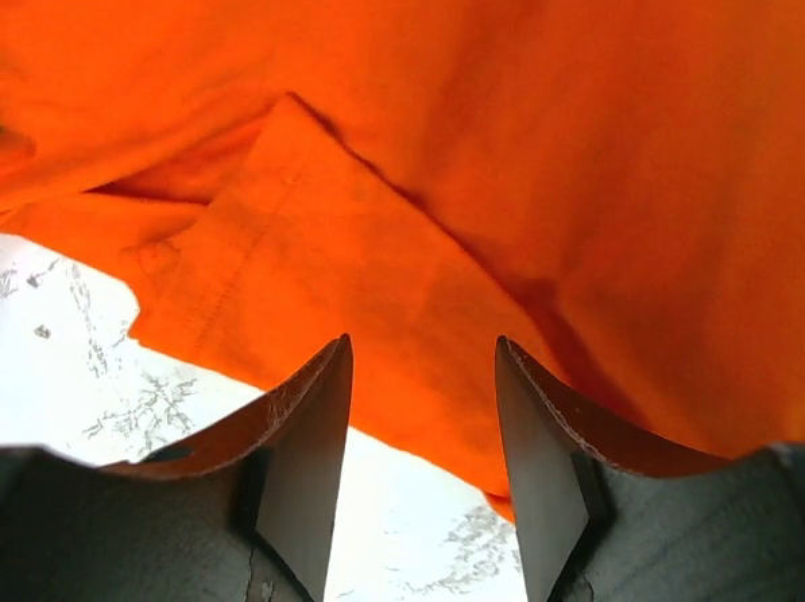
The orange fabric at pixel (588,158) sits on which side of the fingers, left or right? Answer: Right
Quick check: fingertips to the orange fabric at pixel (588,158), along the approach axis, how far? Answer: 4.8 cm
